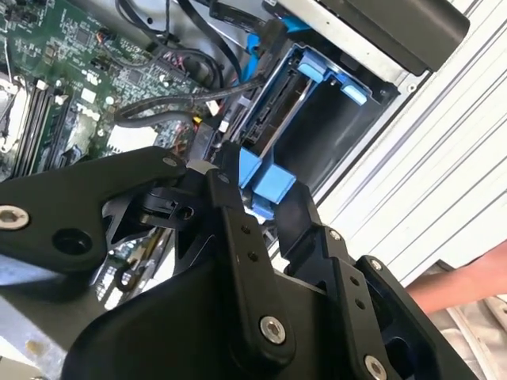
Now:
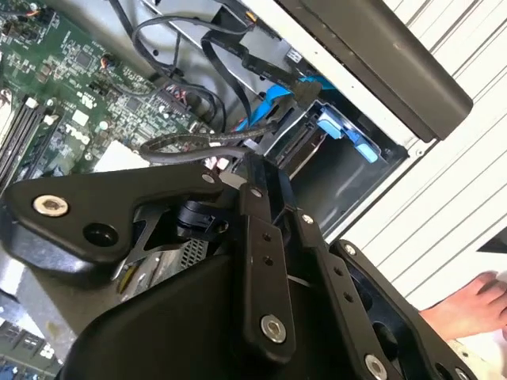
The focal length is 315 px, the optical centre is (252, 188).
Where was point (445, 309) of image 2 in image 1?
[484, 265]
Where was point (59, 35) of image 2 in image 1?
[56, 14]
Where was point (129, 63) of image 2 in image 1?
[125, 35]
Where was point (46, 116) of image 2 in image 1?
[56, 97]
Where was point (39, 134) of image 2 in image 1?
[53, 115]
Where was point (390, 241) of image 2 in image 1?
[412, 195]
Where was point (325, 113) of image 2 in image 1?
[305, 57]
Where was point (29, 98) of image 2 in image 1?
[39, 80]
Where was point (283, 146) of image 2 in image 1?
[268, 98]
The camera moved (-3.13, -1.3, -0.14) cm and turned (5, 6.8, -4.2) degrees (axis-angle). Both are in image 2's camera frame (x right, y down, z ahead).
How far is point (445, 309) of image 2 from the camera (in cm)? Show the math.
Match in image 1: (484, 265)
Lens distortion: small
Corrected for the turn = (484, 265) rotated by (-5, -6.8, 4.2) degrees = (429, 303)
Shift in x = 429 - 445 = -16 px
Pixels from centre = 429 - 252 = 177 px
Depth = (focal length · move right - pixels from centre · move ahead) / shift = (315 · (-3.13) - 177 · (-0.14)) / (-16) = (-985.95 - (-24.78)) / (-16) = -961.17 / (-16) = 60.1 cm
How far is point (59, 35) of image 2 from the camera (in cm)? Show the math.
Match in image 1: (56, 14)
Lens distortion: small
Corrected for the turn = (56, 14) rotated by (-5, -6.8, 4.2) degrees = (24, 20)
Shift in x = 24 - 59 = -35 px
Pixels from centre = 24 - 252 = -228 px
Depth = (focal length · move right - pixels from centre · move ahead) / shift = (315 · (-3.13) - (-228) · (-0.14)) / (-35) = (-985.95 - 31.92) / (-35) = -1017.87 / (-35) = 29.1 cm
